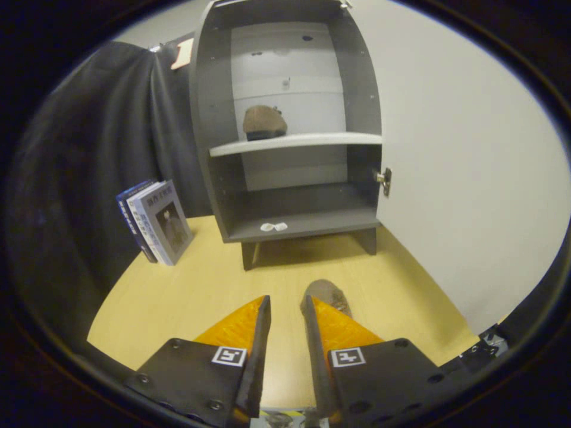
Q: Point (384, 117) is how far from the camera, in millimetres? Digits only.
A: 299
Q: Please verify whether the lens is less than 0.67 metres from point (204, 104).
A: yes
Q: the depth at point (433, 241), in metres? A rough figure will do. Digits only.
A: 0.23
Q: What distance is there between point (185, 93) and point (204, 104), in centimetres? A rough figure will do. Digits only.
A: 53
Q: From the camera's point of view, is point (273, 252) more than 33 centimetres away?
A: yes
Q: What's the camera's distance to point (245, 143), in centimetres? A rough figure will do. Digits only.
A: 32
